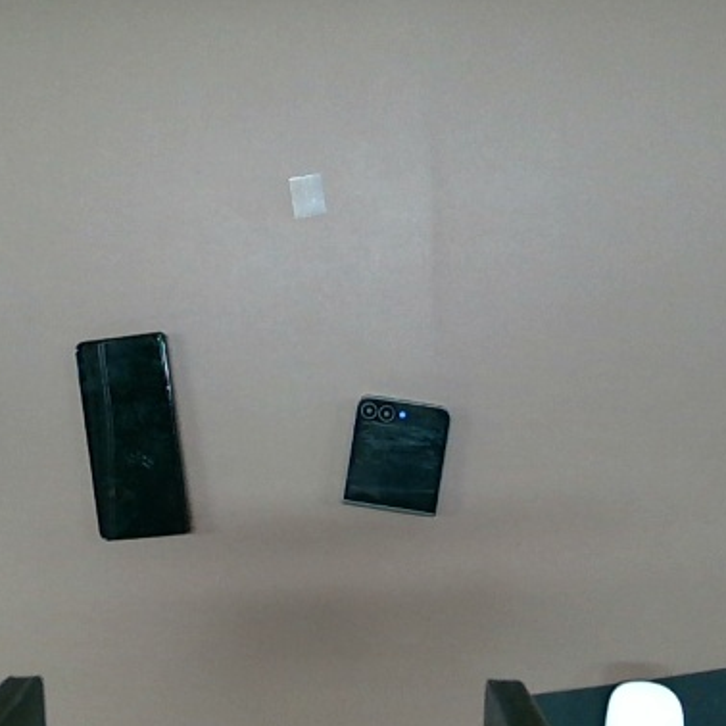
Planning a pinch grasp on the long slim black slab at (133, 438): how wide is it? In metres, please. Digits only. 0.071
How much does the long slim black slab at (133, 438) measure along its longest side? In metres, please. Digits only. 0.155
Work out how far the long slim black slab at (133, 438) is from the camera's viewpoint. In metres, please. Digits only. 0.575
